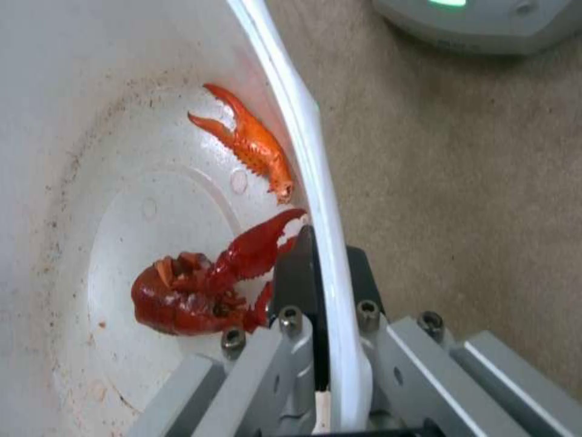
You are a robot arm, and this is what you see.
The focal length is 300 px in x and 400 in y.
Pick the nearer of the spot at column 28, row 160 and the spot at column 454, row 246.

the spot at column 28, row 160

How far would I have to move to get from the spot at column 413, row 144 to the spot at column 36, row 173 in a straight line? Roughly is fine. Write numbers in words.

twenty-five inches

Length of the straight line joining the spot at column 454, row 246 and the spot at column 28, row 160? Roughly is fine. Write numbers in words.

twenty-seven inches

